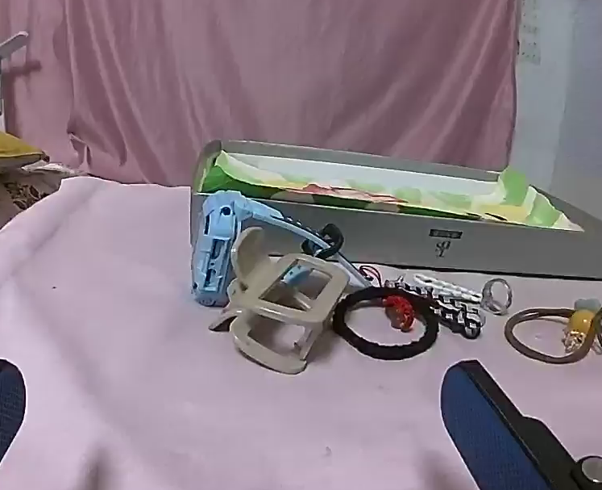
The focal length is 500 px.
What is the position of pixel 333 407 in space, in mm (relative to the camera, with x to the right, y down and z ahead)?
(14, 63, 187)

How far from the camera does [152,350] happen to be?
0.669 feet

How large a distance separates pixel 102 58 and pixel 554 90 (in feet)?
4.53

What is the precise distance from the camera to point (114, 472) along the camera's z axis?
13.7 centimetres

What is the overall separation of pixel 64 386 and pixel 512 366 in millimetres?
206

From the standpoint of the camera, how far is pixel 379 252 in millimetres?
318

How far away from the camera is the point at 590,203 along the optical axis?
130.7 cm

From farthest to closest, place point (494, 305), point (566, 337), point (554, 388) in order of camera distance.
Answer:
point (494, 305) → point (566, 337) → point (554, 388)

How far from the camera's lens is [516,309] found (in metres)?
0.29

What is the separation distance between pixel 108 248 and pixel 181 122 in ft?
3.65

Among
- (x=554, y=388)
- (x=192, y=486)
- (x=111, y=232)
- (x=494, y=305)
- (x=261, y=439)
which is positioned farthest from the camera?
(x=111, y=232)

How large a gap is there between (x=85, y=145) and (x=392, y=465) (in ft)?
4.53

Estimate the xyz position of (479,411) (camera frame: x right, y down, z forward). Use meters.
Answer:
(0.039, 0.036, 0.098)

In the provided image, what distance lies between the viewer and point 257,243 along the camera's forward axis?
227mm

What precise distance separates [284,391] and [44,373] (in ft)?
0.32

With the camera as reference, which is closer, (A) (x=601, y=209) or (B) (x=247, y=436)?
(B) (x=247, y=436)

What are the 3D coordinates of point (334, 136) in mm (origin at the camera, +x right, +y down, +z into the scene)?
(99, -305, 1377)

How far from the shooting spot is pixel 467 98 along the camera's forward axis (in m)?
1.34

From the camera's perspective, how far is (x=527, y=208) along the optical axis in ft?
1.64

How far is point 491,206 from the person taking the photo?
0.52 metres

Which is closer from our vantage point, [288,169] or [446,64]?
[288,169]

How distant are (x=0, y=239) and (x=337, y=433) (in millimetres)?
240

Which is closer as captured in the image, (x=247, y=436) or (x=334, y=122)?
(x=247, y=436)
